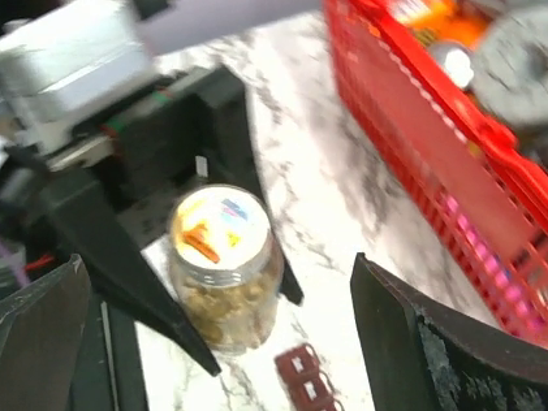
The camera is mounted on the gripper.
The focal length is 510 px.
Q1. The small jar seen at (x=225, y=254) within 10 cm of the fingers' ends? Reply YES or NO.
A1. YES

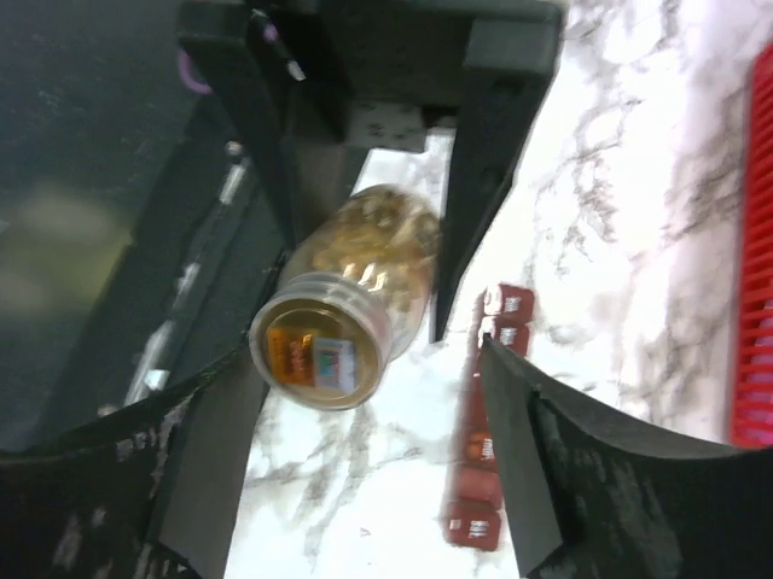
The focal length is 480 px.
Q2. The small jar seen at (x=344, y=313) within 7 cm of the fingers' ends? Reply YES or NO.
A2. YES

